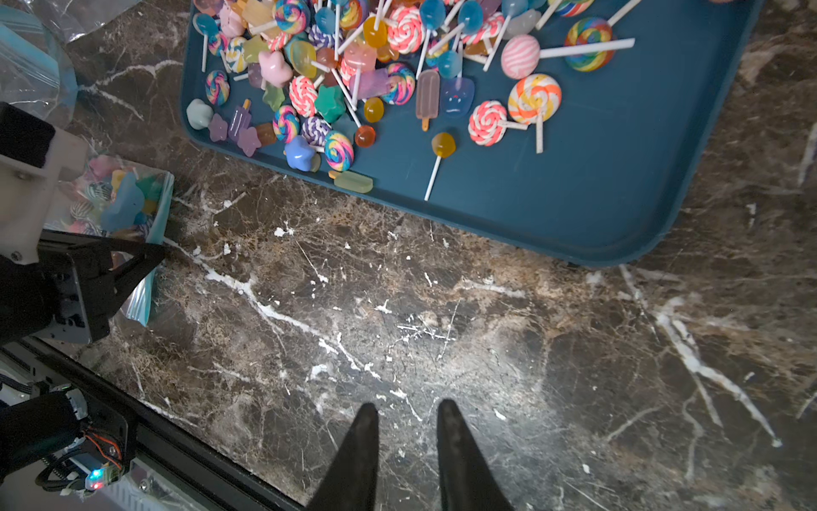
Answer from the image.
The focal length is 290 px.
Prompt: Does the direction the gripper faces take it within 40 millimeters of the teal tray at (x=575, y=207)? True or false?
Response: false

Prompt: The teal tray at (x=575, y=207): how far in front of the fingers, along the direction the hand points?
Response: Still 10.2 centimeters.

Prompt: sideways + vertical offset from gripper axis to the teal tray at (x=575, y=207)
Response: Go 9.9 centimeters right and 3.5 centimeters up.

